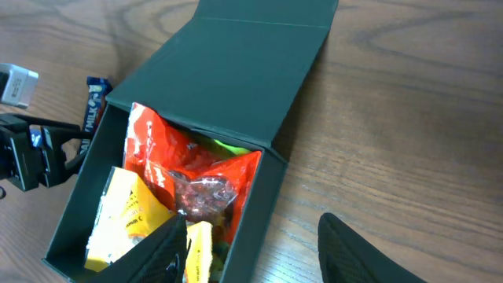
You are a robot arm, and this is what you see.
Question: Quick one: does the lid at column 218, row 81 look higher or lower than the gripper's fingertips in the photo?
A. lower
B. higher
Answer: B. higher

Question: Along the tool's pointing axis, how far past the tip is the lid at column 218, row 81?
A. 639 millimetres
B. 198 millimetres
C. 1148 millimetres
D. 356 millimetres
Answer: B. 198 millimetres

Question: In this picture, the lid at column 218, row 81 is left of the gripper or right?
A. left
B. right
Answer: A. left

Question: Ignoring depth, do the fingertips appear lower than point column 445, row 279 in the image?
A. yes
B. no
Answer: B. no

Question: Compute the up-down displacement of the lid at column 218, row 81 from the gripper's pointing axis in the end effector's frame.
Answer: 16 millimetres up.

